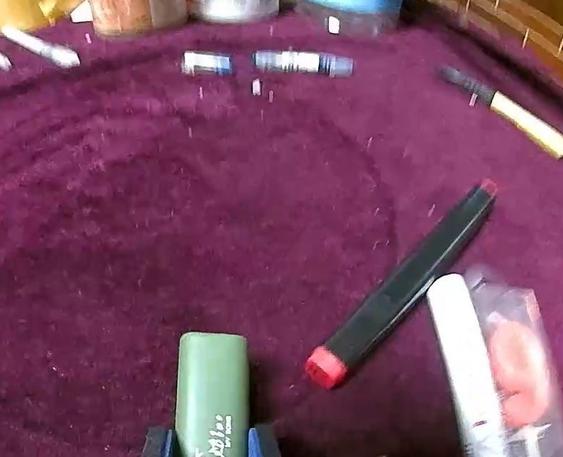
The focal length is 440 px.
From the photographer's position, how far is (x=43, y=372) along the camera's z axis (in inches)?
5.21

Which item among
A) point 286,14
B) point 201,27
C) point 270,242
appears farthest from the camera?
point 286,14

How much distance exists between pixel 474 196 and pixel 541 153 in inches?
4.93

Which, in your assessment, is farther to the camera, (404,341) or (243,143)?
(243,143)

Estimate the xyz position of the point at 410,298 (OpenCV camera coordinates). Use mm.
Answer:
(49, 24, 162)

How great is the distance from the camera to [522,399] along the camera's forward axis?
5.55 inches

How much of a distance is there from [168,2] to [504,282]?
0.989 feet

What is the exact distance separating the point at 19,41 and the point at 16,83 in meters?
0.089

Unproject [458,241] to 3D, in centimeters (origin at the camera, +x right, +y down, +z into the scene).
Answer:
(7.9, 0.2, 18.8)

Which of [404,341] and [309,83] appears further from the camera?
[309,83]

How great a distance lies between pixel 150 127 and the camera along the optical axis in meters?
0.233

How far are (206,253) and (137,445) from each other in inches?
3.21

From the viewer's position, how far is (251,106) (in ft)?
0.840

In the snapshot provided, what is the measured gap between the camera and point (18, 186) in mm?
195

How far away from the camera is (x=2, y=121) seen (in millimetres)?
233

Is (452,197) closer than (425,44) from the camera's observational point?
Yes

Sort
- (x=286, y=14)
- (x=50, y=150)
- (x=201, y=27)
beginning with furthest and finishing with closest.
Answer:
1. (x=286, y=14)
2. (x=201, y=27)
3. (x=50, y=150)

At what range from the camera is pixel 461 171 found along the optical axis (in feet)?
0.800

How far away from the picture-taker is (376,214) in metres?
0.207

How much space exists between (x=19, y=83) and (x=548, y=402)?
355mm

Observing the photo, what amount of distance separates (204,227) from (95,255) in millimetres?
47

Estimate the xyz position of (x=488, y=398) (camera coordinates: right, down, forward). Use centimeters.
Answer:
(7.6, 5.5, 13.7)

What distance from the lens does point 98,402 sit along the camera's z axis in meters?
0.129
